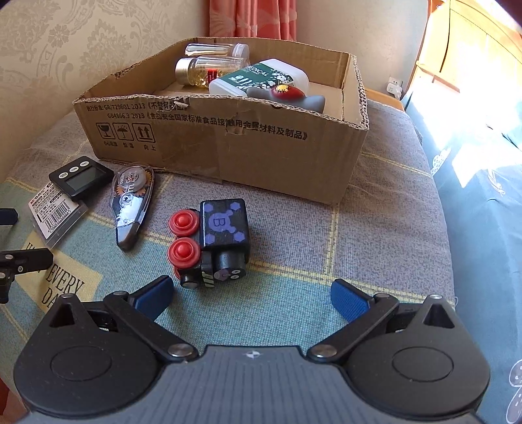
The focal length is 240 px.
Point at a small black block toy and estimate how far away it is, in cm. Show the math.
Location: (209, 252)
Opposite edges: (170, 246), (249, 241)
Apparent span = √((249 − 170)² + (246 − 241)²) = 79 px
True span ≈ 4.7 cm
Distance from the camera = focal length × true span ÷ apparent span = 240 × 4.7 ÷ 79 = 14.3 cm
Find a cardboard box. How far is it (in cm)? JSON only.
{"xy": [267, 144], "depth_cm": 15.5}
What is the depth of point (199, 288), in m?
0.151
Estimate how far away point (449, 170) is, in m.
0.569
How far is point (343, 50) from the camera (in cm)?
101.3
